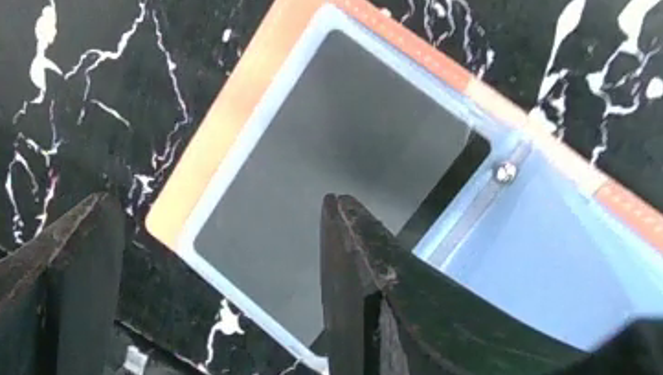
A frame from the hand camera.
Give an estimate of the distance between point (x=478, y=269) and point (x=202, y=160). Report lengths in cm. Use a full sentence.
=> The distance of point (x=478, y=269) from point (x=202, y=160) is about 8.9 cm.
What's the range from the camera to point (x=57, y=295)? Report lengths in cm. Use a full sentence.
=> The camera sees point (x=57, y=295) at a depth of 9.8 cm.
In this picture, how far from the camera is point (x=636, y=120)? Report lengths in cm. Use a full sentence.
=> In camera coordinates, point (x=636, y=120) has a depth of 20.8 cm.
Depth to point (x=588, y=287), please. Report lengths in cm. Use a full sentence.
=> From where the picture was taken, point (x=588, y=287) is about 21.3 cm away.
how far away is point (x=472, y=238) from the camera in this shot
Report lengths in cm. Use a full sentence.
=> The picture puts point (x=472, y=238) at a depth of 22.0 cm.
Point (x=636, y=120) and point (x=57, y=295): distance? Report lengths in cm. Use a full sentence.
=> The estimated distance from point (x=57, y=295) to point (x=636, y=120) is 15.9 cm.
